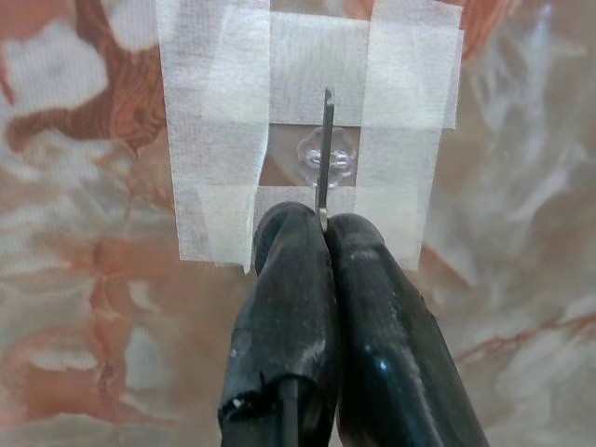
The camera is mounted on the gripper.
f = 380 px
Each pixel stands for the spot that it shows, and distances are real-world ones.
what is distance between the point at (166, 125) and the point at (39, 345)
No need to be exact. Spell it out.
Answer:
ten centimetres
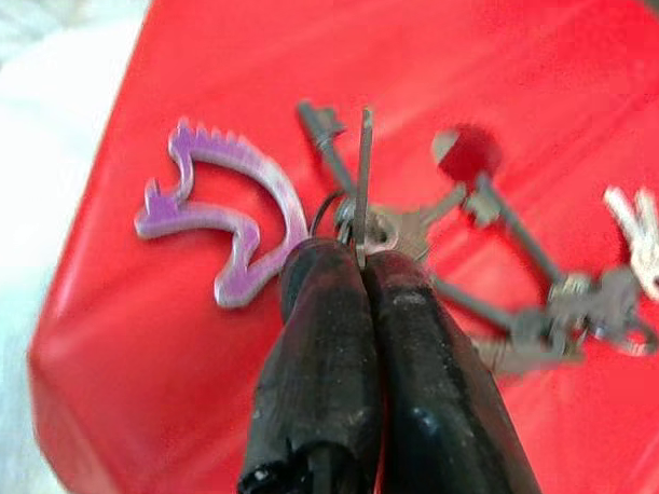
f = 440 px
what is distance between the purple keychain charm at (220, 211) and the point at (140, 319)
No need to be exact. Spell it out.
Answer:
four centimetres
